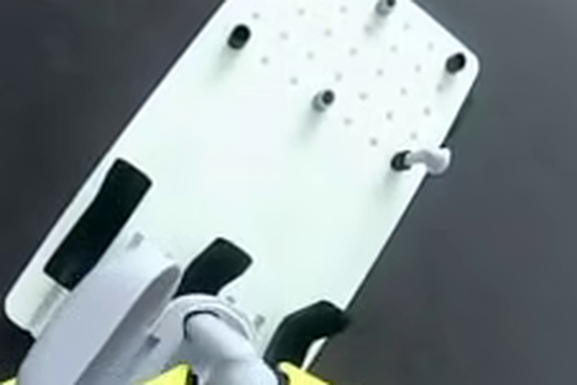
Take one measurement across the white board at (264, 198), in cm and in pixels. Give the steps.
Actual size ≈ 15.7 cm
Edge pixels: (142, 107), (365, 274)
Size in pixels = sqrt((365 - 142)^2 + (274 - 107)^2) = 279 px
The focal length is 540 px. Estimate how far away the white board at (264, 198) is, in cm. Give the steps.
Distance = focal length * actual size / size in pixels = 540 * 15.7 / 279 = 30.4 cm
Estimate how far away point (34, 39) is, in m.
0.283
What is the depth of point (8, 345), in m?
0.262
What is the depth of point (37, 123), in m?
0.279
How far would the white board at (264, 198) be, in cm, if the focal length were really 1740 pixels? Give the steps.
Distance = focal length * actual size / size in pixels = 1740 * 15.7 / 279 = 97.9 cm
